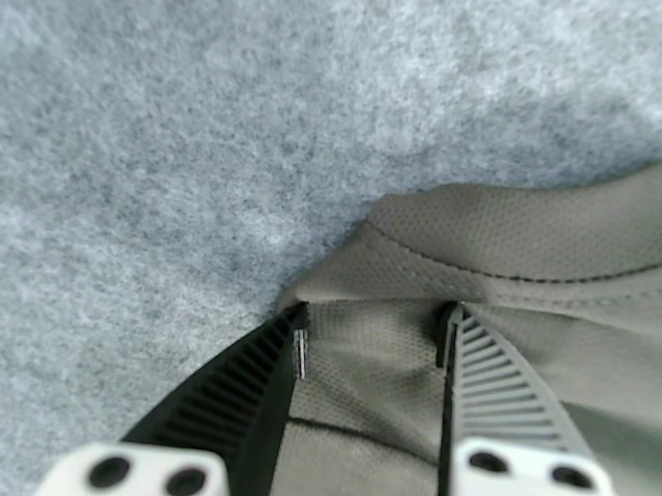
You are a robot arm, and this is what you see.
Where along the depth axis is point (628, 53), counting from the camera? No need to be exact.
80 millimetres

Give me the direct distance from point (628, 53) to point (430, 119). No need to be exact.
35 millimetres

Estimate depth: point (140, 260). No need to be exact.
100 millimetres

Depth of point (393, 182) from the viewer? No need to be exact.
91 millimetres

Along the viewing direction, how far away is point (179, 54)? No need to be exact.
81 millimetres

